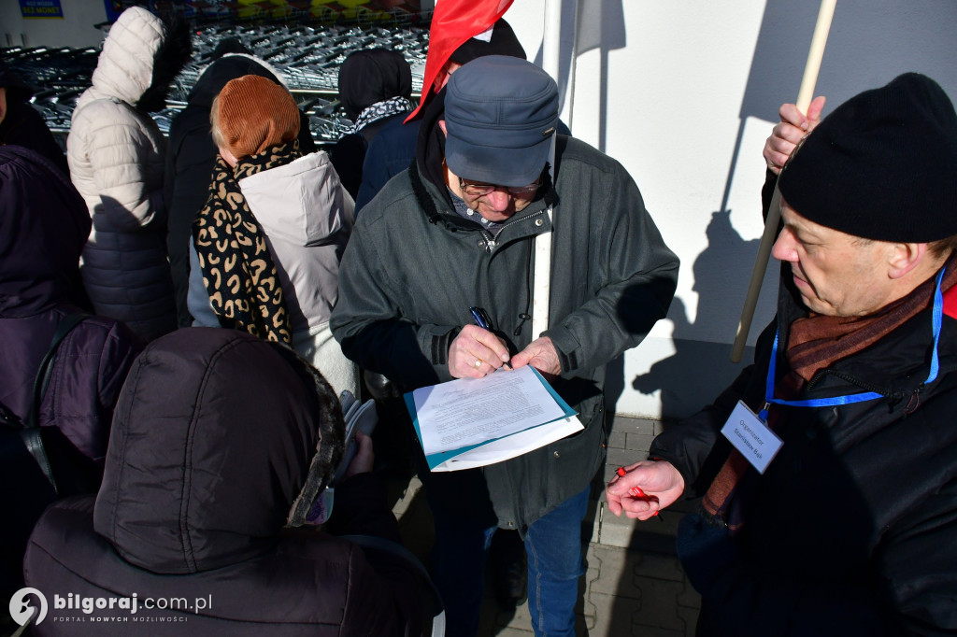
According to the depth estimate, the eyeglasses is 4.2 ft from the camera.
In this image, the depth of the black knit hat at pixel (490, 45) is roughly 5.9 ft.
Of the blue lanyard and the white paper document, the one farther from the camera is the white paper document.
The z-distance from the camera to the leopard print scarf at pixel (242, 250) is 5.6 ft.
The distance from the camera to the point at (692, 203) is 7.5 ft.
